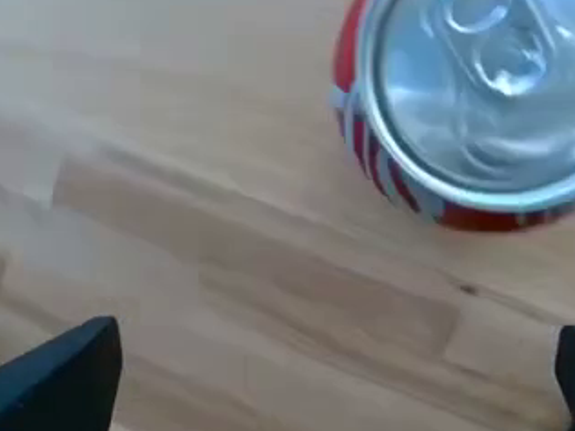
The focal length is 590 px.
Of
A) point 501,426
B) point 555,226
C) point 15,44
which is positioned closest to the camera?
point 555,226

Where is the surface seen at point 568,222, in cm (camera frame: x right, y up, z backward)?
(10.5, -0.3, -21.7)

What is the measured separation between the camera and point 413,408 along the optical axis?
1.234 feet

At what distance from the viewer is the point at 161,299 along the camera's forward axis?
405 mm

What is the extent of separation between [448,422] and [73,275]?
0.901 ft

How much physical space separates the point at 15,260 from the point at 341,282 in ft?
0.769

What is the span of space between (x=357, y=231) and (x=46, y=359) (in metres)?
0.160

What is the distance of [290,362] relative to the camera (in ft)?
1.280

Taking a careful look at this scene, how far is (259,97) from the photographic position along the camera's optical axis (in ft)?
0.776

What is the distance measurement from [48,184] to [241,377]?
0.190 metres

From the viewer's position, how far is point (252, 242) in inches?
15.41

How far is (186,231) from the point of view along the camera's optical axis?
399 millimetres

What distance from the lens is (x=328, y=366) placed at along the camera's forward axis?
1.265 ft

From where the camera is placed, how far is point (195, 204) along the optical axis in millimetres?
397

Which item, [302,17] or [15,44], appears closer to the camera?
[302,17]

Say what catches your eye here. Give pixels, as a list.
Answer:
- can (503, 68)

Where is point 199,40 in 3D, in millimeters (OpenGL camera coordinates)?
(-35, 70, -240)

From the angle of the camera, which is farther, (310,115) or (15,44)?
(15,44)
